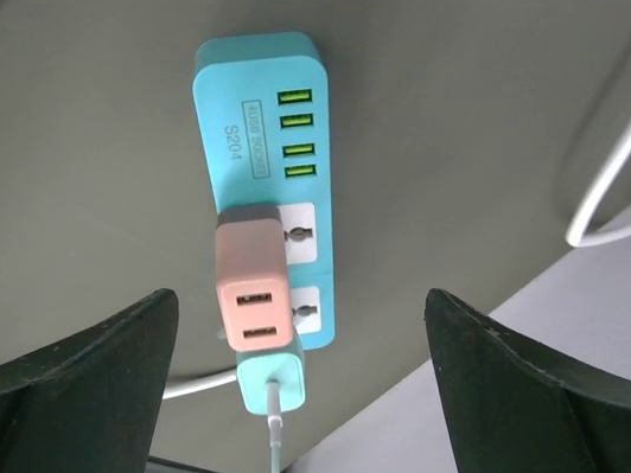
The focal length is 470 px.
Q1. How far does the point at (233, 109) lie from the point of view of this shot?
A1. 17.0 cm.

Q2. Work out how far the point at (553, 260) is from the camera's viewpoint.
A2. 29.3 cm.

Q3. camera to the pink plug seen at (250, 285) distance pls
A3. 16.3 cm.

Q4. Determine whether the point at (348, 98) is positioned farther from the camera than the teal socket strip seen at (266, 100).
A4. Yes.

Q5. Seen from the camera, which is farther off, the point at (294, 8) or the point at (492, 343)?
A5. The point at (294, 8).

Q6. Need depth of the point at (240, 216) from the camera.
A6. 18.7 cm.

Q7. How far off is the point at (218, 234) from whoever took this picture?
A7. 18.0 cm.

